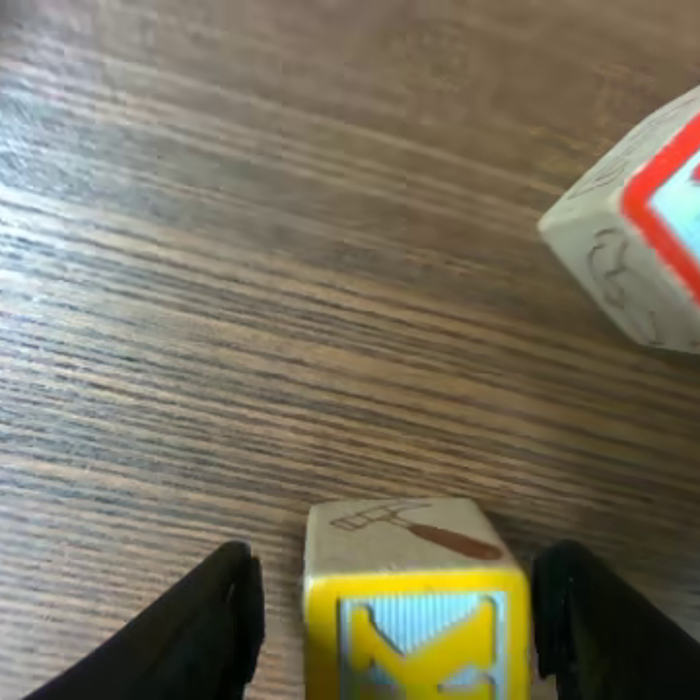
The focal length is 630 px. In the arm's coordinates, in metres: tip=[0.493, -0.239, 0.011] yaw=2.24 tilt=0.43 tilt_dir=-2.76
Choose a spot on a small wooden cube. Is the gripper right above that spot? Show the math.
Small wooden cube: pixel (417, 599)
Going straight down, the gripper lands at: (402, 575)
Gap right in the image ≈ 0.000 m
Gap up in the image ≈ 0.004 m
Image right, in the arm's axes = (cos(yaw), sin(yaw)) = (cos(2.24), sin(2.24)) = (-0.620, 0.784)
Image up, in the arm's axes = (-sin(yaw), cos(yaw)) = (-0.784, -0.620)
Move = gap right × image right + gap up × image up = 0.000 × (-0.620, 0.784) + 0.004 × (-0.784, -0.620) = (-0.003, -0.002) m
Goal = tip + move = (0.493, -0.239) + (-0.003, -0.002) = (0.490, -0.241) m
Distance to move = √((-0.003)² + (-0.002)²) = 0.004 m
Lined up (within 0.02 m)? 0.004 < 0.02, so yes
